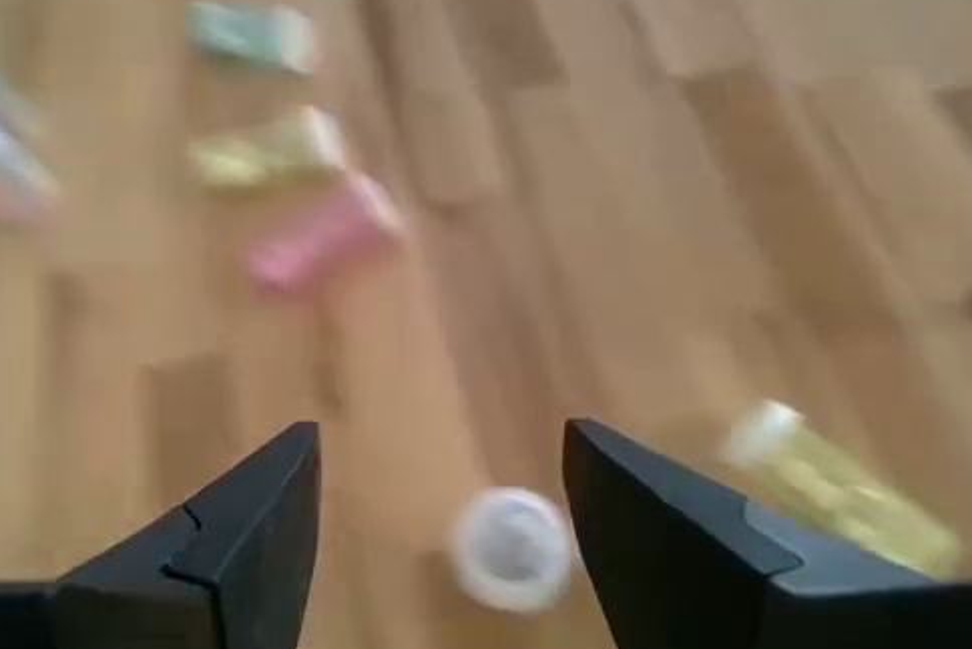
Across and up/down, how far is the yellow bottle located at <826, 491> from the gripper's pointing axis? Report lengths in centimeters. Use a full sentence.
Aligning the claw with the yellow bottle located at <826, 491> in the gripper frame takes 13.9 centimeters right and 7.4 centimeters down.

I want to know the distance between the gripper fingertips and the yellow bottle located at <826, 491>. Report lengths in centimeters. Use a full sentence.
The gap from the gripper tips to the yellow bottle located at <826, 491> is around 18.4 centimeters.

